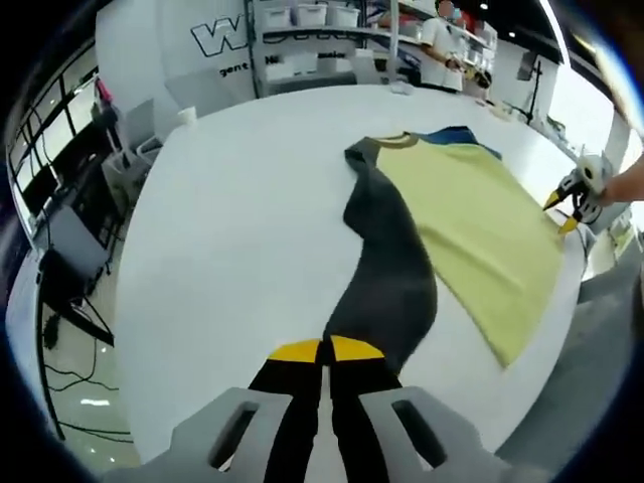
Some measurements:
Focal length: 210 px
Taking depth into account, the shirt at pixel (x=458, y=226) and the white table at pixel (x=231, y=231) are 298 mm apart.
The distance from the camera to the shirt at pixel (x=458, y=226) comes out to 248 mm.
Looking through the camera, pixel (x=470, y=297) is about 186 mm away.
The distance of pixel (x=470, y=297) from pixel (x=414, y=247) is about 87 mm.
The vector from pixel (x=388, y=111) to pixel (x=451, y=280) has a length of 597 mm.
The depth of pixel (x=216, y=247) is 242 mm.
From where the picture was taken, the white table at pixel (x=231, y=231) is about 257 mm away.
